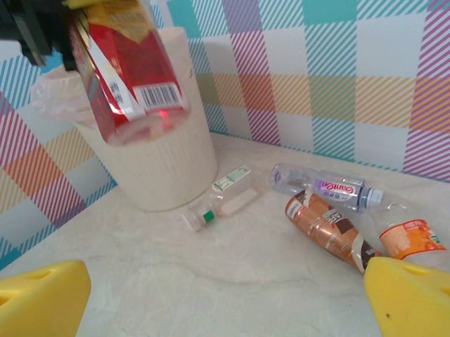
What lateral offset separates the bin near (158, 165) from the gripper's fingertips? Measure in m. Use a full sentence.
Answer: Centering the tool tip on the bin near (158, 165) calls for a sideways translation of 0.117 m left.
Where's the brown bottle near (325, 226) relative to the claw, left or right? Use a full sentence.
Answer: Relative to my fingers, the brown bottle near (325, 226) is on my right.
How far do I shift left or right to line up with the green-capped bottle near (226, 196)? Measure in m. Use a full sentence.
Answer: The off-center distance of the green-capped bottle near (226, 196) from the gripper centerline is 0.006 m right.
Robot, how far forward along the approach axis is the brown bottle near (325, 226) from your fingertips? Measure in m. Use a full sentence.
Answer: The forward distance from the fingertips along the approach axis to the brown bottle near (325, 226) is 0.234 m.
How much approach distance remains between the fingertips and the green-capped bottle near (226, 196)? Measure in m. Use a full sentence.
Answer: Ignoring sideways offset, the green-capped bottle near (226, 196) is ahead of the fingertips along the gripper's pointing direction by 0.347 m.
